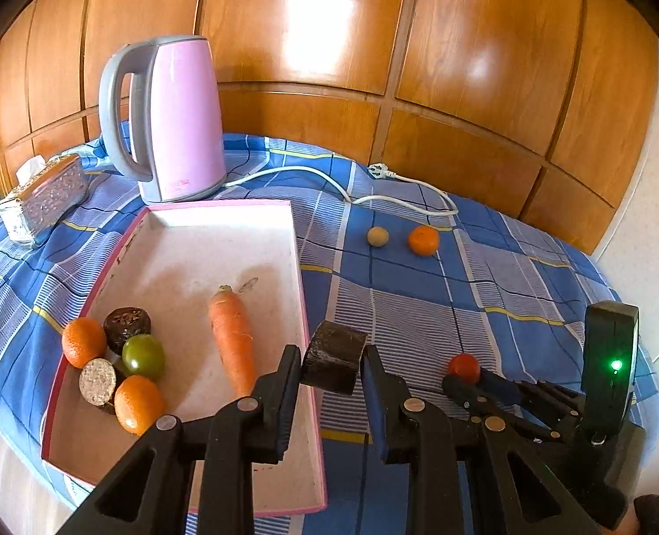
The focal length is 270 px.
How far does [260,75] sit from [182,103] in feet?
0.73

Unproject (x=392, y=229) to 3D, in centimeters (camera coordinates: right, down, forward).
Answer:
(8.4, -5.1, 35.3)

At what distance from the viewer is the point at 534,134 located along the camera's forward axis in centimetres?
40.3

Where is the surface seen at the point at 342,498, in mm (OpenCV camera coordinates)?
(8, 139, 119)

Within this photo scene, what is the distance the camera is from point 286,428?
72 mm

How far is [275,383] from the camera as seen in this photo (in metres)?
0.09

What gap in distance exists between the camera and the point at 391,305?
25.7 centimetres

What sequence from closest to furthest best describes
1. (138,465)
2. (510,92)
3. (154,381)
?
1. (138,465)
2. (154,381)
3. (510,92)

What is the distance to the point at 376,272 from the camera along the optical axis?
291 mm

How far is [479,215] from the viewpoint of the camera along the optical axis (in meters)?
0.46

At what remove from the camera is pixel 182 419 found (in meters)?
0.14

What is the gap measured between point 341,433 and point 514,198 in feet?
2.01

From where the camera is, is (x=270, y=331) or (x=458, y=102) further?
(x=458, y=102)

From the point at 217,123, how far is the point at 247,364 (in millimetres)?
330

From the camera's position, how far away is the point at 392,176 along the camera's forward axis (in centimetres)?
49.1

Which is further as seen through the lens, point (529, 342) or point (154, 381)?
point (529, 342)

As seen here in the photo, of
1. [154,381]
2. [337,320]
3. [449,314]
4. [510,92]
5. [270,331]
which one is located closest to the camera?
[154,381]

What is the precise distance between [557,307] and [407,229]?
273mm

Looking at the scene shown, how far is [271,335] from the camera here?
20.3cm

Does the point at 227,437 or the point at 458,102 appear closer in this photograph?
the point at 227,437

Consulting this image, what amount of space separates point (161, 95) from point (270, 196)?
206 millimetres

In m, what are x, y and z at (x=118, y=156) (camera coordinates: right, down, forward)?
(-0.240, -0.131, 0.221)

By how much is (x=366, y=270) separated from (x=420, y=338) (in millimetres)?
96
